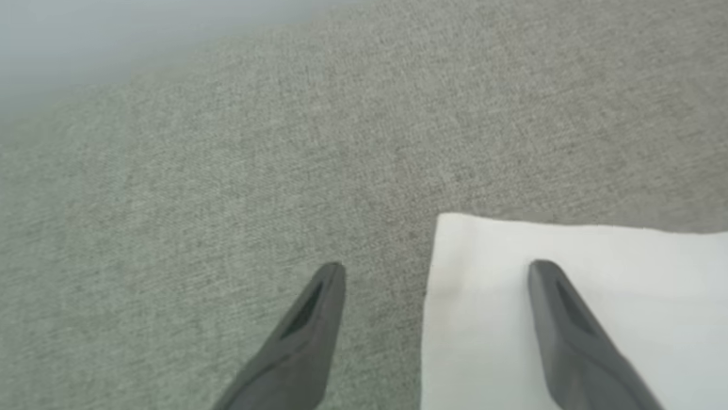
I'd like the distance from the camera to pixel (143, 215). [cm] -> about 13.7 cm
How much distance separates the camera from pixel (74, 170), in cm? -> about 15.3 cm
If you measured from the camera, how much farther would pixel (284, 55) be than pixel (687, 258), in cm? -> about 6.3 cm
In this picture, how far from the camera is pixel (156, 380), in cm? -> about 11.2 cm
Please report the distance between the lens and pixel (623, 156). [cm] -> about 11.3 cm
